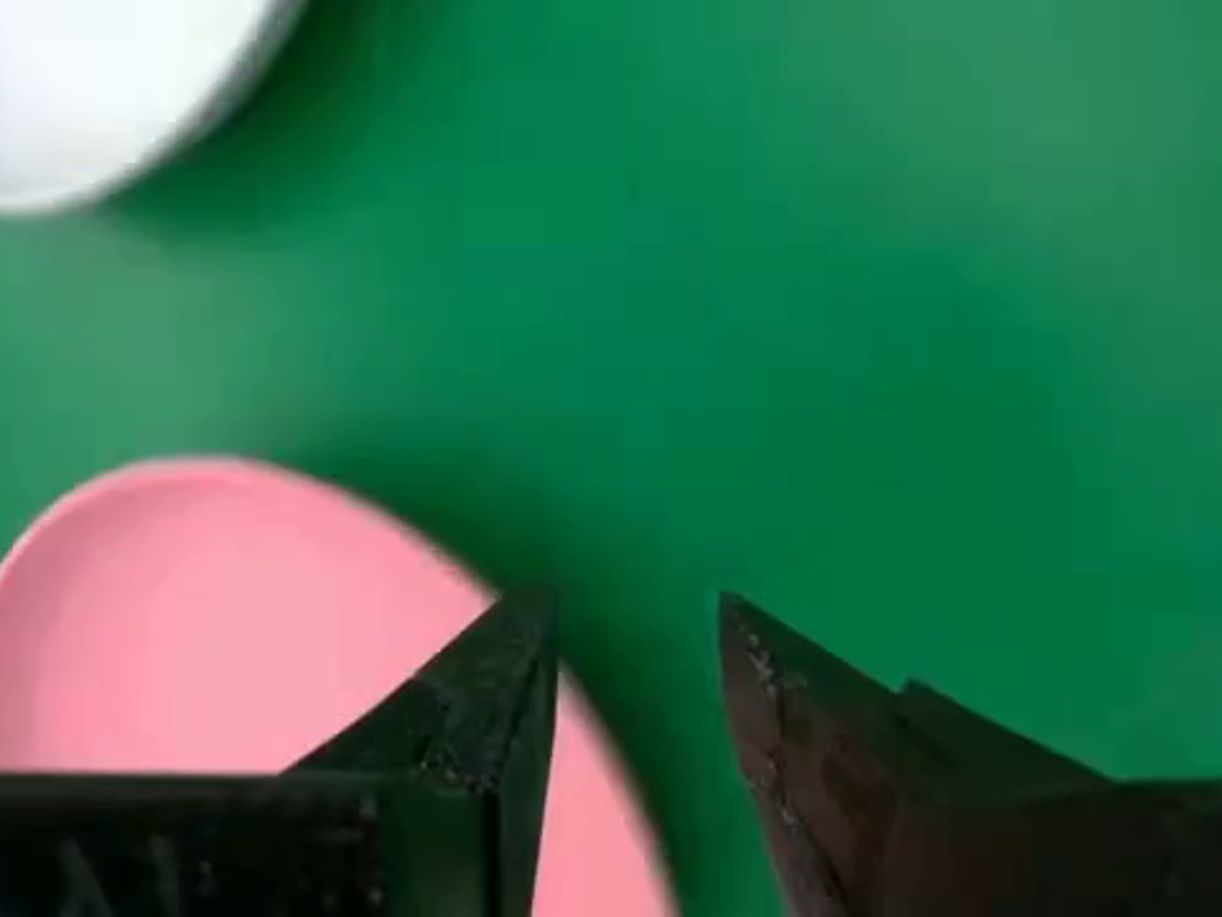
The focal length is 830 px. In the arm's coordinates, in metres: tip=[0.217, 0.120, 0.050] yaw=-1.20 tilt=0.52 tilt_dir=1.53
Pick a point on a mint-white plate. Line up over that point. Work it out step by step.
Mint-white plate: pixel (8, 75)
Going straight down, the gripper lands at: (737, 516)
Gap right in the image ≈ -0.192 m
Gap up in the image ≈ 0.102 m
Image right, in the arm's axes = (cos(yaw), sin(yaw)) = (cos(-1.20), sin(-1.20)) = (0.362, -0.932)
Image up, in the arm's axes = (-sin(yaw), cos(yaw)) = (0.932, 0.362)
Move = gap right × image right + gap up × image up = -0.192 × (0.362, -0.932) + 0.102 × (0.932, 0.362) = (0.026, 0.216) m
New position = tip + move = (0.217, 0.120) + (0.026, 0.216) = (0.243, 0.336) m
Length of the move = √(0.026² + 0.216²) = 0.218 m
Already lined up (within 0.02 m)? 0.218 ≥ 0.02, so no
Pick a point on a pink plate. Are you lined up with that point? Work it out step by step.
Pink plate: pixel (187, 635)
Going straight down, the gripper lands at: (737, 516)
Gap right in the image ≈ -0.142 m
Gap up in the image ≈ -0.045 m
Image right, in the arm's axes = (cos(yaw), sin(yaw)) = (cos(-1.20), sin(-1.20)) = (0.362, -0.932)
Image up, in the arm's axes = (-sin(yaw), cos(yaw)) = (0.932, 0.362)
Move = gap right × image right + gap up × image up = -0.142 × (0.362, -0.932) + (-0.045) × (0.932, 0.362) = (-0.093, 0.116) m
New position = tip + move = (0.217, 0.120) + (-0.093, 0.116) = (0.124, 0.236) m
Length of the move = √((-0.093)² + 0.116²) = 0.149 m
Lined up (within 0.02 m)? 0.149 ≥ 0.02, so no
